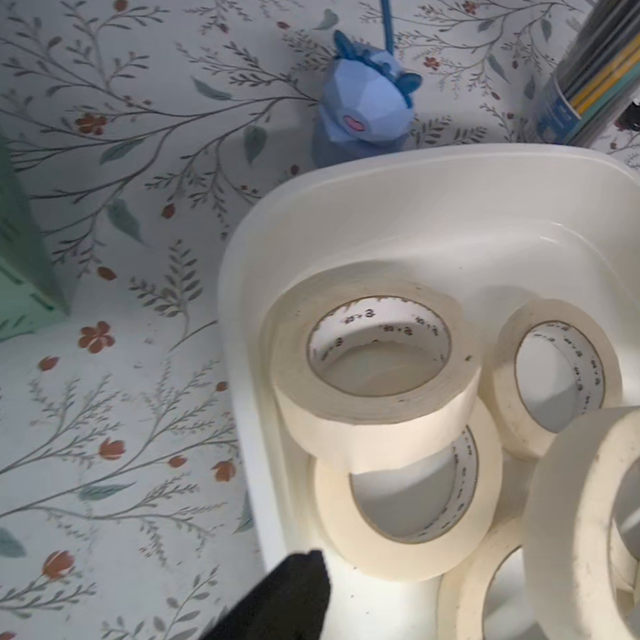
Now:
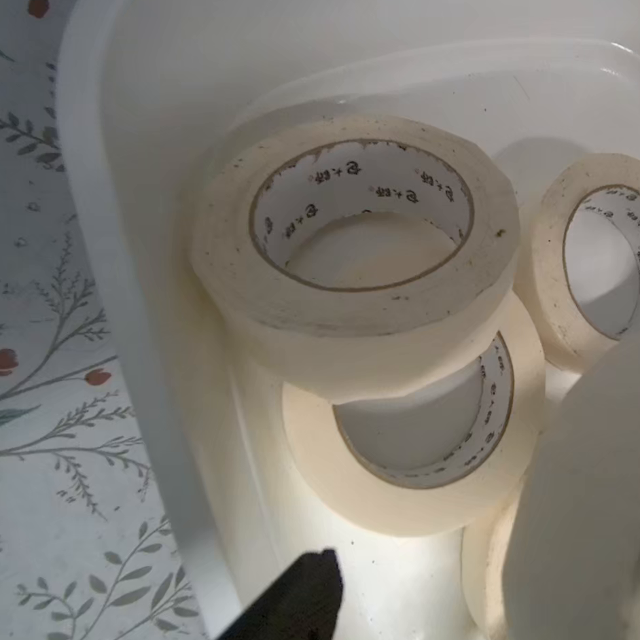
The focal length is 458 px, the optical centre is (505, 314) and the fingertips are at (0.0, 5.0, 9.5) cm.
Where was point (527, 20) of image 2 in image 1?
[490, 212]
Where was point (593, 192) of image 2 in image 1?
[537, 326]
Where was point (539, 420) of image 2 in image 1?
[498, 494]
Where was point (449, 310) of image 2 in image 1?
[434, 408]
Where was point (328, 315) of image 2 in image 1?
[358, 411]
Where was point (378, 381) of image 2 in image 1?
[385, 457]
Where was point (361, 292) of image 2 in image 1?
[378, 397]
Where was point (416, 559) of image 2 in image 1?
[402, 609]
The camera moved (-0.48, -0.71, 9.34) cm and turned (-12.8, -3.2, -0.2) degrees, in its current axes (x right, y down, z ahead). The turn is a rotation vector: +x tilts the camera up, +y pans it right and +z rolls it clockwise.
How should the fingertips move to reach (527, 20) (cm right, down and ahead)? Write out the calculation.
Same point in image 1: (490, 212)
Lens distortion: small, but non-square pixels can throw off triangulation
Depth by eye ≈ 25.7 cm
Right of the camera ≈ 1.2 cm
Down from the camera ≈ -15.5 cm
From the fingertips = (right, down, depth) − fingertips = (1.2, -15.5, 25.7) − (0.0, 5.0, 9.5) = (1.2, -20.5, 16.2) cm
Between the fingers? no
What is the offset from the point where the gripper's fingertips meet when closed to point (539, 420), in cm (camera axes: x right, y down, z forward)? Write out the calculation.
Same point in image 1: (498, 494)
Lens distortion: small, but non-square pixels can throw off triangulation
Depth by eye ≈ 22.9 cm
Right of the camera ≈ 1.7 cm
Down from the camera ≈ 5.0 cm
From the fingertips = (right, down, depth) − fingertips = (1.7, 5.0, 22.9) − (0.0, 5.0, 9.5) = (1.7, 0.0, 13.4) cm
Between the fingers? no
